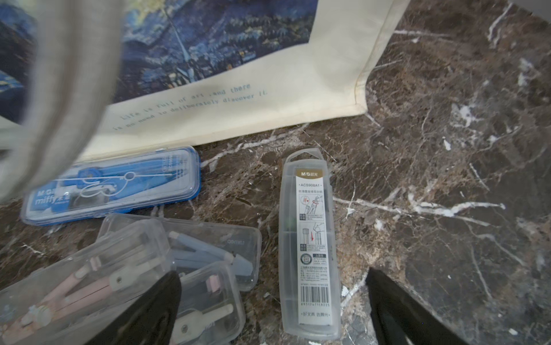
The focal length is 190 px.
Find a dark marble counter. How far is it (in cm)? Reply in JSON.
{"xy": [446, 179], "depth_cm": 18.6}
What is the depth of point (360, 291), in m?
0.157
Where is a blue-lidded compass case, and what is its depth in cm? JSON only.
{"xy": [113, 185], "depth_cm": 17.9}
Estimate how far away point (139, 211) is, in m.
0.183
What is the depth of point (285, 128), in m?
0.211
